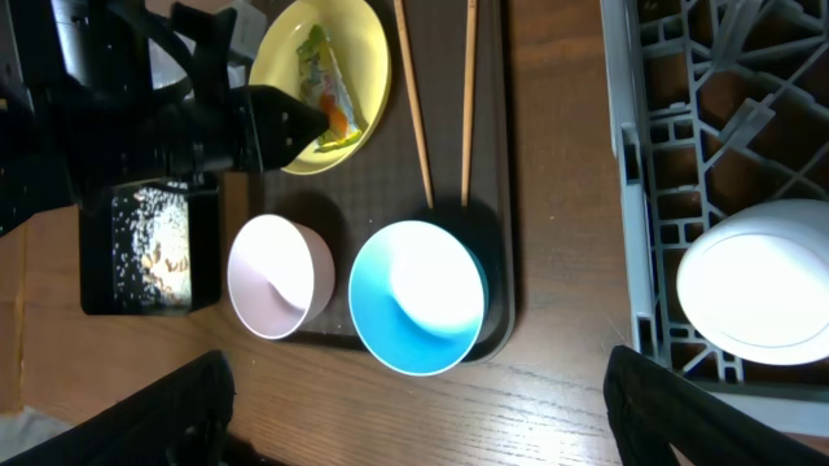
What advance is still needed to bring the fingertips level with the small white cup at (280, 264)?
Around 32.2 cm.
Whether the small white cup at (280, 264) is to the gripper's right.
No.
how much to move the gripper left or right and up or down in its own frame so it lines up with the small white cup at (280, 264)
Left 14.2 cm and down 14.8 cm.
